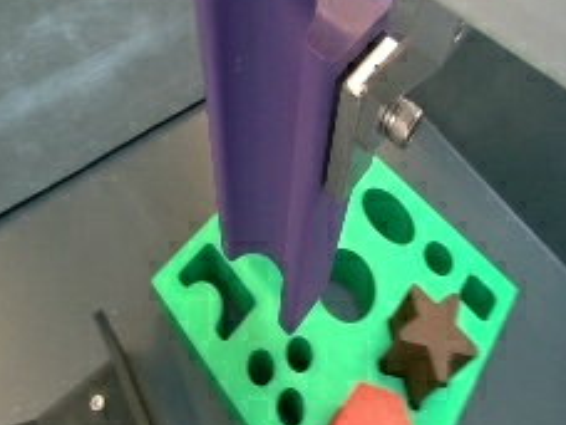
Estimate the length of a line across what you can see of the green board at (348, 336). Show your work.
Real size ≈ 24.3 cm
Edges: (233, 411), (477, 253)
Size in the image = √((477 - 233)² + (411 - 253)²) = 291 px
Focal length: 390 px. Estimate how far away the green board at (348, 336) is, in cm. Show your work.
Depth = focal length · real size / size in the image = 390 · 24.3 / 291 = 32.6 cm
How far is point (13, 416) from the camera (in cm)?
32.1
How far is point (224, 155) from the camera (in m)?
0.18
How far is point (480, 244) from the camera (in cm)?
41.7
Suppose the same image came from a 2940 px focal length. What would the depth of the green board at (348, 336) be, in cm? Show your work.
Depth = focal length · real size / size in the image = 2940 · 24.3 / 291 = 245.5 cm
